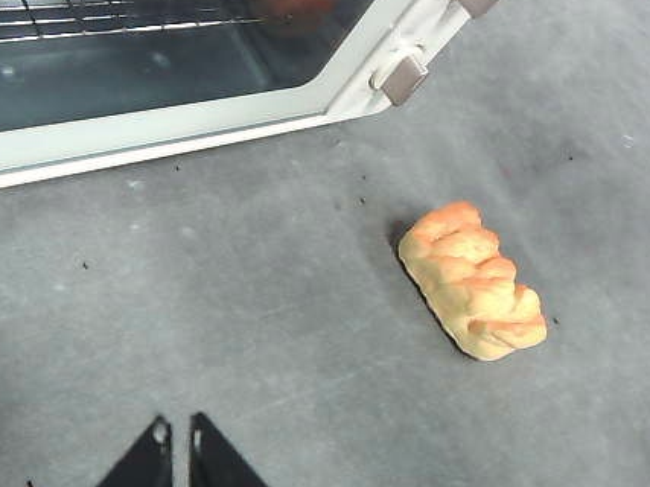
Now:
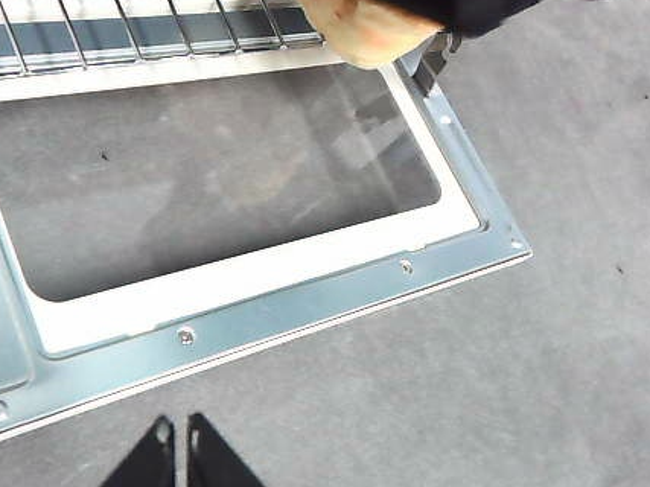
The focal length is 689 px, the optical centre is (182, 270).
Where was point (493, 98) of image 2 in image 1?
[428, 175]
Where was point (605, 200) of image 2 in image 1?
[537, 258]
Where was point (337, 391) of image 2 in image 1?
[302, 455]
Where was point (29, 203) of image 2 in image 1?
[22, 313]
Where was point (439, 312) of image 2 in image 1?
[390, 375]
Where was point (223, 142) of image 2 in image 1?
[187, 240]
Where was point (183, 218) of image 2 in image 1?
[157, 312]
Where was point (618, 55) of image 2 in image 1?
[542, 123]
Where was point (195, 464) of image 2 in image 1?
on the gripper
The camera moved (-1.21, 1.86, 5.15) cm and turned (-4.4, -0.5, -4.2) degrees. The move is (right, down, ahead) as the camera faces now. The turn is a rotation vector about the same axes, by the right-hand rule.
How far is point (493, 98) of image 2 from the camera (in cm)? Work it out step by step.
In image 1: (428, 175)
Lens distortion: small
With the camera's turn undone = (428, 175) rotated by (4.4, 0.5, 4.2) degrees = (446, 139)
Disparity in x = 446 − 493 = -47 px
Pixels from centre = 446 − 182 = 264 px
Depth = (focal length × move right − pixels from centre × move ahead) ÷ disparity = (689 × (-1.21) − 264 × 5.15) ÷ (-47) = (-833.69 − 1359.6) ÷ (-47) = -2193.29 ÷ (-47) = 46.7 cm
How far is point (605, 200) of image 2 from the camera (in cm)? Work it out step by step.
In image 1: (537, 258)
Lens distortion: small
With the camera's turn undone = (537, 258) rotated by (4.4, 0.5, 4.2) degrees = (548, 231)
Disparity in x = 548 − 605 = -57 px
Pixels from centre = 548 − 182 = 366 px
Depth = (focal length × move right − pixels from centre × move ahead) ÷ disparity = (689 × (-1.21) − 366 × 5.15) ÷ (-57) = (-833.69 − 1884.9) ÷ (-57) = -2718.59 ÷ (-57) = 47.7 cm
